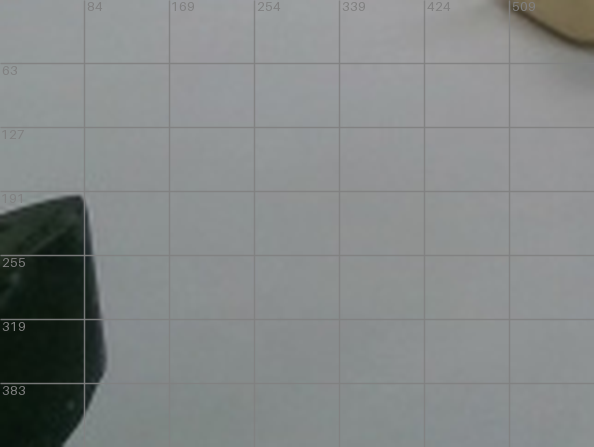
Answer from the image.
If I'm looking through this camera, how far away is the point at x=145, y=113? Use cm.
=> Approximately 31.2cm
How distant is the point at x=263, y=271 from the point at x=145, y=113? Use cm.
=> Approximately 10.1cm
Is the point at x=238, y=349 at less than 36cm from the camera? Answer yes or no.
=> Yes
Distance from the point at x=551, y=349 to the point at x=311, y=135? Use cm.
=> Approximately 12.6cm
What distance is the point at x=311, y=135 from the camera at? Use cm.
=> Approximately 30.1cm
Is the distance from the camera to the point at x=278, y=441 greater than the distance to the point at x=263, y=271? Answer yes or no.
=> No
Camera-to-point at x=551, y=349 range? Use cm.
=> Approximately 21.8cm
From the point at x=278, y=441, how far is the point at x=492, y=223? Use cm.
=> Approximately 10.7cm
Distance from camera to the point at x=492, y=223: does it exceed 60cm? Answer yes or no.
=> No
